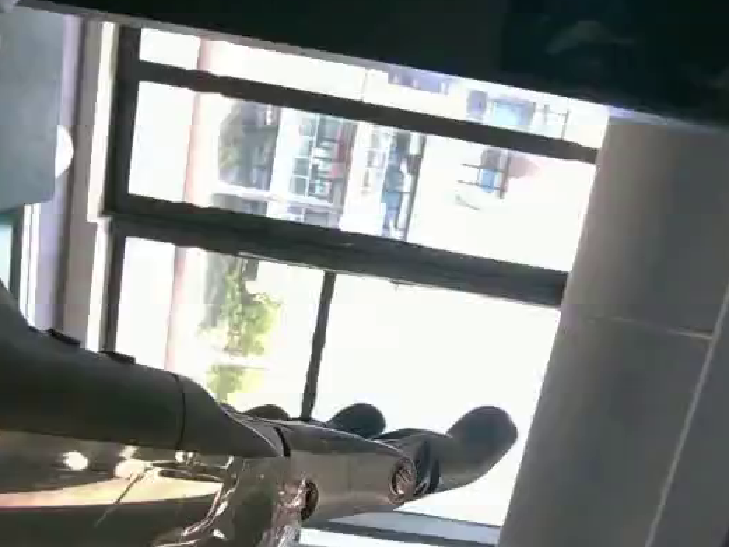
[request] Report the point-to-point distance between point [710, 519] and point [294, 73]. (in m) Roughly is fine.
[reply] about 2.8 metres
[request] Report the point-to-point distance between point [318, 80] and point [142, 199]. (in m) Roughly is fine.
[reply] about 0.9 metres
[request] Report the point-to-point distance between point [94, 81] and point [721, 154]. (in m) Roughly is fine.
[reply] about 2.5 metres
